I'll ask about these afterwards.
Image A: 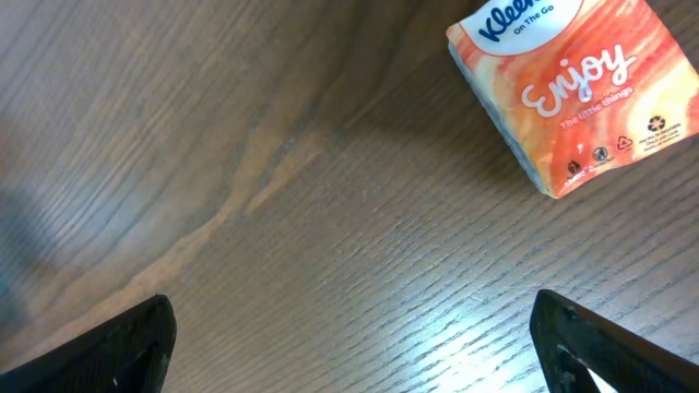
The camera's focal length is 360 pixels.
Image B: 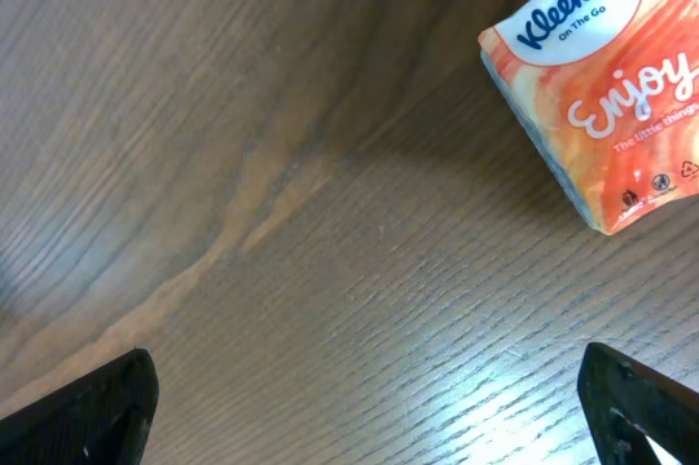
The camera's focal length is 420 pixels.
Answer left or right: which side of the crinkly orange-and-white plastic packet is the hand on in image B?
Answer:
Left
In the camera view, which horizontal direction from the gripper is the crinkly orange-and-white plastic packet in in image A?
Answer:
Right
